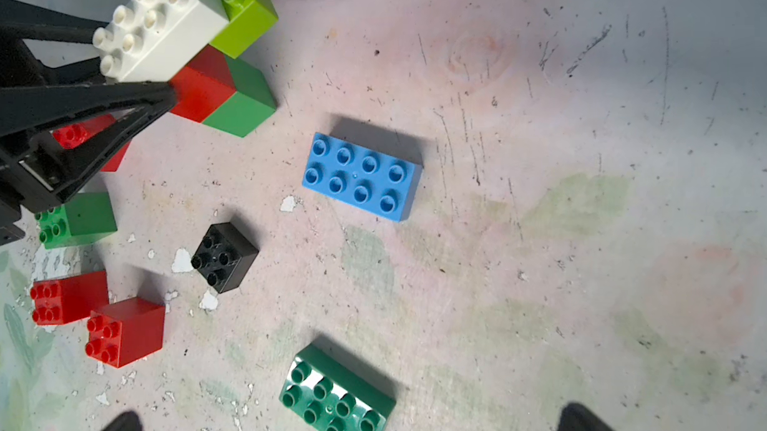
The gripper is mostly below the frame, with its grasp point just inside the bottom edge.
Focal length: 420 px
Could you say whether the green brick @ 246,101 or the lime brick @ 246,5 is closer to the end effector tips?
lime brick
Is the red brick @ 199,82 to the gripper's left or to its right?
left
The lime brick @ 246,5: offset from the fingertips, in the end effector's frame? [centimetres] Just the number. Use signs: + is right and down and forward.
-4.5, -7.0, 14.4
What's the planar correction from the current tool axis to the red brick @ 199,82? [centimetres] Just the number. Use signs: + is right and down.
-7.7, -3.3
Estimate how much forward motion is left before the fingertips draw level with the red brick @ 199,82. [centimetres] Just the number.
15.8
